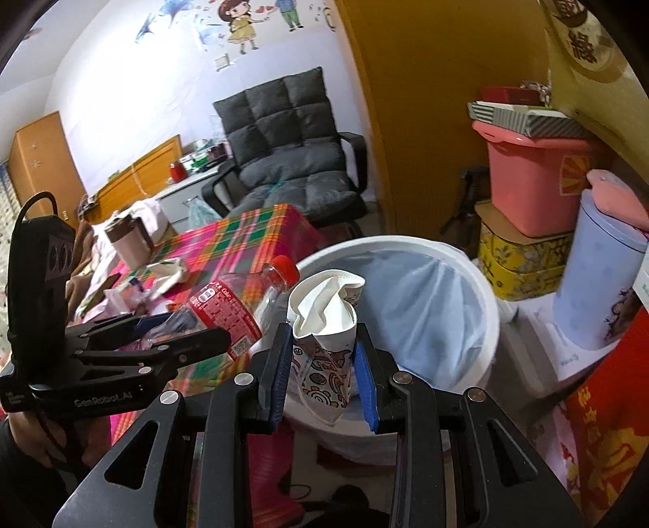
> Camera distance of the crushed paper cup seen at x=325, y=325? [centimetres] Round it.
About 11 centimetres
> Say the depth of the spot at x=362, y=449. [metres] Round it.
About 0.17 metres
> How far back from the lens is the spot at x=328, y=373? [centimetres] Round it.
About 12 centimetres
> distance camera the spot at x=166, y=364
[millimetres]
About 110 millimetres
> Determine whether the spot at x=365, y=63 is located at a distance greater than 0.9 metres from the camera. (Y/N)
N
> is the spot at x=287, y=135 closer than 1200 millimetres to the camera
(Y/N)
Y
